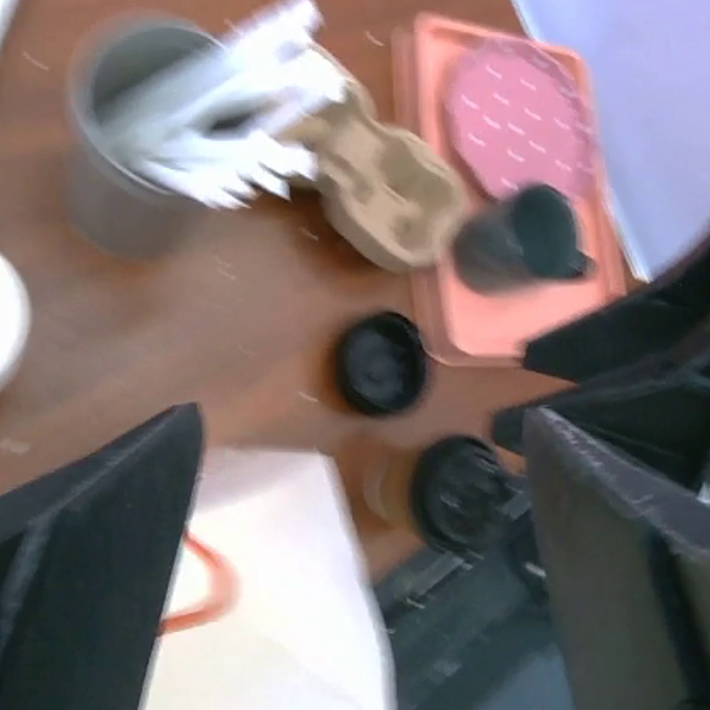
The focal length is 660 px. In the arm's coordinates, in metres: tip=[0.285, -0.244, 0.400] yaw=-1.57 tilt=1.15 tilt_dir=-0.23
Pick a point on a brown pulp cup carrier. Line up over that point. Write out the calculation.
Brown pulp cup carrier: at (377, 187)
Spot straight below the gripper: (142, 460)
Gap right in the picture: about 0.168 m
Gap up in the picture: about 0.235 m
Picture right, in the arm's axes = (cos(yaw), sin(yaw)) = (cos(-1.57), sin(-1.57)) = (0.001, -1.000)
Picture up, in the arm's axes = (-sin(yaw), cos(yaw)) = (1.000, 0.001)
Move = gap right * picture right + gap up * picture up = 0.168 * (0.001, -1.000) + 0.235 * (1.000, 0.001) = (0.235, -0.168) m
Target = tip + move = (0.285, -0.244) + (0.235, -0.168) = (0.520, -0.412) m
Distance to move = sqrt(0.235^2 + (-0.168)^2) = 0.289 m
Lined up to begin with (within 0.02 m)? 0.289 >= 0.02, so no
